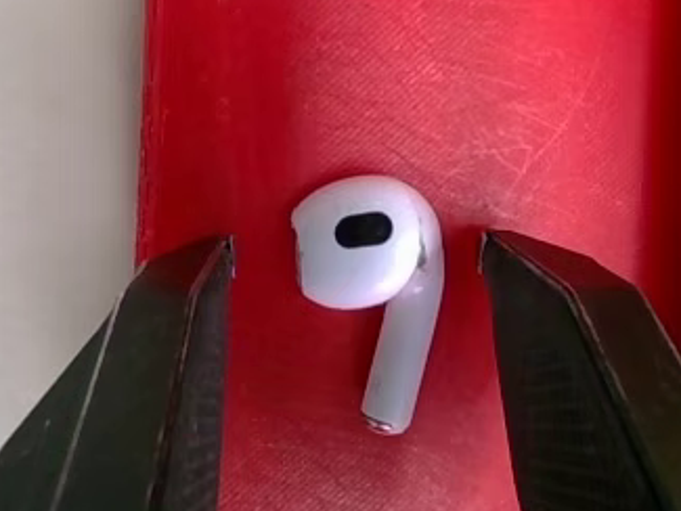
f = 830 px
[INFO] the tray at [526, 99] depth value: 106 mm
[INFO] the spot at [596, 313] vs the spot at [260, 449] farther: the spot at [260, 449]
[INFO] depth difference (the spot at [522, 80] farther than the spot at [589, 486]): 37 mm
